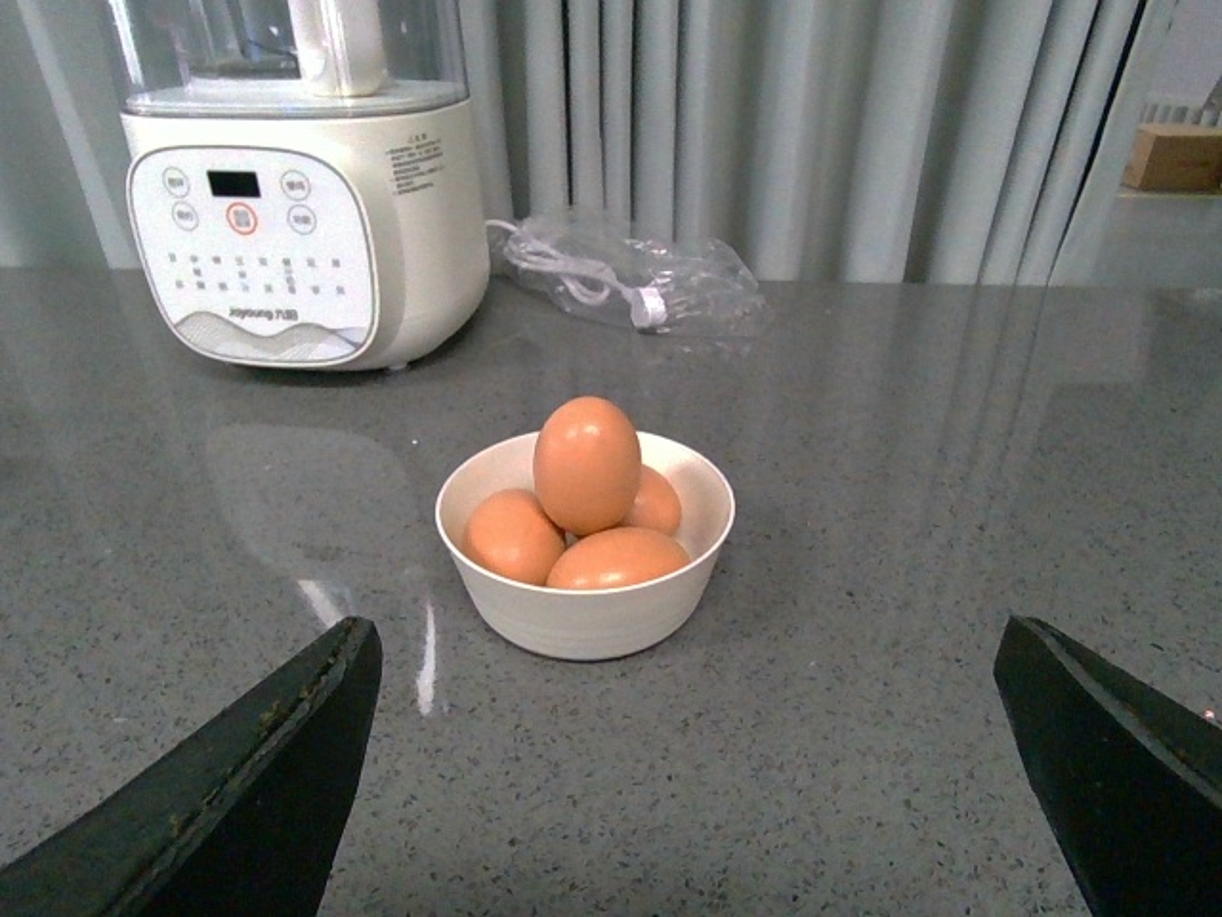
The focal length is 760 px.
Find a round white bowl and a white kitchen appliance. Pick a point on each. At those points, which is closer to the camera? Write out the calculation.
Round white bowl: pixel (548, 621), depth: about 27.3 cm
White kitchen appliance: pixel (302, 176), depth: about 42.1 cm
Compare the depths: 27.3 < 42.1
Closer to the camera: round white bowl
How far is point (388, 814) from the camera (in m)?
0.236
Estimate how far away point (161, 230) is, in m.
0.447
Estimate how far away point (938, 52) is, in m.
0.613
